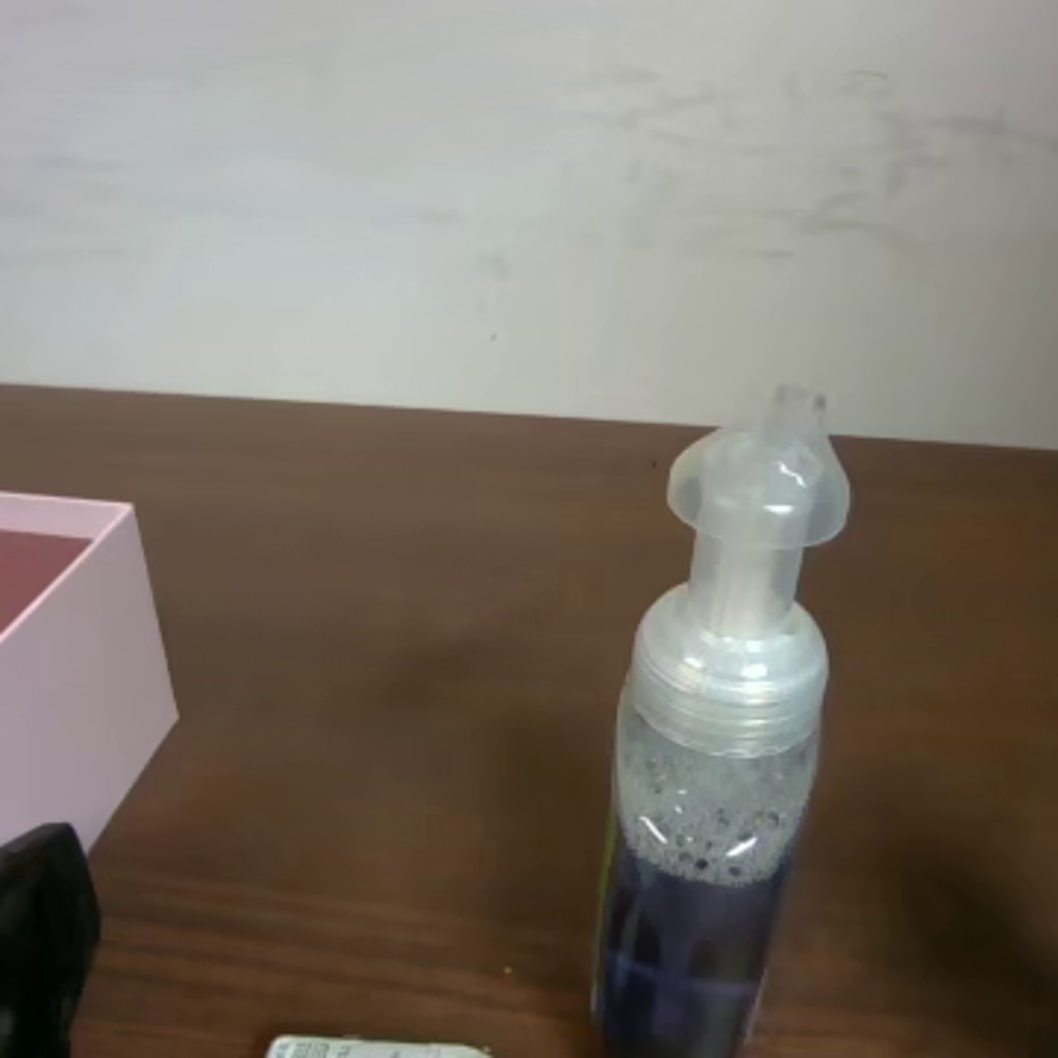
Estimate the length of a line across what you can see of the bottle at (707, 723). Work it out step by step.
Physical size ≈ 4.1 cm
Opposite edges: (618, 712), (819, 737)
Size in the image = √((819 - 618)² + (737 - 712)²) = 203 px
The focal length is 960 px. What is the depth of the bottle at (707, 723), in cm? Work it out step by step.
Distance = focal length × physical size / size in the image = 960 × 4.1 / 203 = 19.4 cm
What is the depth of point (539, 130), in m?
0.547
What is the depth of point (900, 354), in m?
0.595
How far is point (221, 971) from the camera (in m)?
0.274
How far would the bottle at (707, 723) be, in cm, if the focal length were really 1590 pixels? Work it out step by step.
Distance = focal length × physical size / size in the image = 1590 × 4.1 / 203 = 32.1 cm
